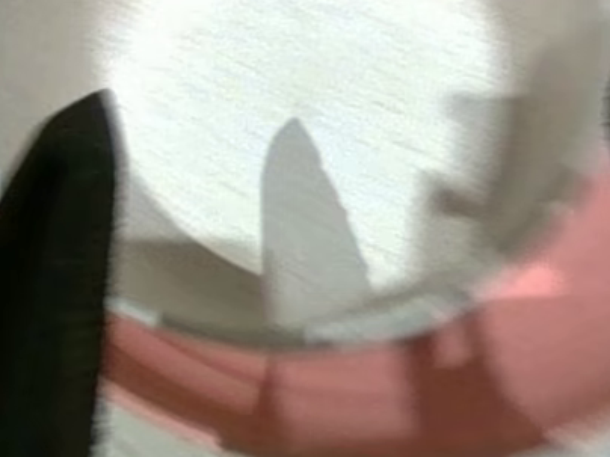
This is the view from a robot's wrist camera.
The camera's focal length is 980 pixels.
Euclidean distance the surface at (201, 248) to the surface at (435, 154) - 5.5 cm
direct distance the surface at (147, 151)–the surface at (492, 195) - 7.7 cm
the surface at (492, 195) range from camera - 21.3 cm
dist the surface at (483, 240) to the surface at (302, 26) - 6.6 cm
estimated depth of the surface at (302, 26) - 22.7 cm
lens-to-surface at (201, 248) distance - 21.4 cm
